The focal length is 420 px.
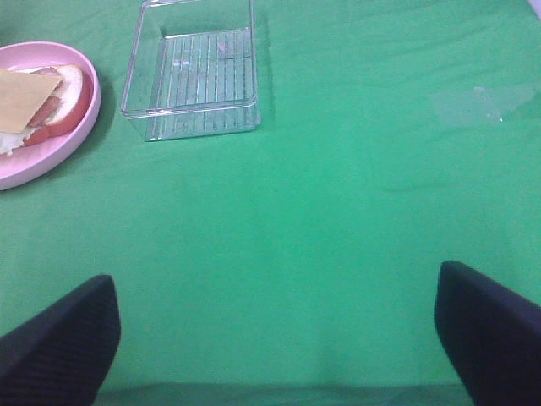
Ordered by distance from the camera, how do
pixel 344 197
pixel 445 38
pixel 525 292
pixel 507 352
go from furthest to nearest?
pixel 445 38 > pixel 344 197 > pixel 525 292 > pixel 507 352

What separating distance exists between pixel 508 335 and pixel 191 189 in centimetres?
33.8

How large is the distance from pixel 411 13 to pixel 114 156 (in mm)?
380

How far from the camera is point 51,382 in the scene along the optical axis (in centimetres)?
8.6

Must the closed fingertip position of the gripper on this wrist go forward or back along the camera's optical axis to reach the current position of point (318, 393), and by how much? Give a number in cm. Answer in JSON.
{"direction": "forward", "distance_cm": 17.9}

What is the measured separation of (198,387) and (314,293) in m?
0.110

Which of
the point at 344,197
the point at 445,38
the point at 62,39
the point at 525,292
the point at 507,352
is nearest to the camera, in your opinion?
the point at 507,352

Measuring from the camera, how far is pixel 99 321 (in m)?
0.107

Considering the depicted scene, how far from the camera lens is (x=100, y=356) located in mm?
107

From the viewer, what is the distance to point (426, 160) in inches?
15.52

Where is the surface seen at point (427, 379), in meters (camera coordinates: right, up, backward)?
(0.109, -0.133, -0.297)

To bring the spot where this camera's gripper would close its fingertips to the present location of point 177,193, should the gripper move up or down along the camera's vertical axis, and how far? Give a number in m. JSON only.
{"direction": "up", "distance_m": 0.026}

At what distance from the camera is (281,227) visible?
1.215ft

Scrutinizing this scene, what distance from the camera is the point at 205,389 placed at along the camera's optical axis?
0.308 meters

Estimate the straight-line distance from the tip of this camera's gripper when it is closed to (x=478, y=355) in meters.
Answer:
0.053

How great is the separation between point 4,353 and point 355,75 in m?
0.438

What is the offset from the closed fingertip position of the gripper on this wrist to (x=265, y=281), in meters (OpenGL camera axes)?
(-0.004, -0.045, -0.225)

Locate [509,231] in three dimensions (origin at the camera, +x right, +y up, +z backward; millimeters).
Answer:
(195, -35, -349)

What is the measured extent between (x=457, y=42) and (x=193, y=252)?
36.8 centimetres

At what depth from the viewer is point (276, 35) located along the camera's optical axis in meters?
0.513

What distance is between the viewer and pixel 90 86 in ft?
1.522

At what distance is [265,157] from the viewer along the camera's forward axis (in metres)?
0.414

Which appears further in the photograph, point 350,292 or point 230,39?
point 230,39

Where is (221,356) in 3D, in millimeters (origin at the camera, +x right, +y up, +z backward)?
(-37, -126, -318)

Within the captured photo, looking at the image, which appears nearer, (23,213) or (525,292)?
(525,292)

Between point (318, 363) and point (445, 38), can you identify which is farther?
point (445, 38)

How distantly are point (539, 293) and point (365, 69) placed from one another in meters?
0.274
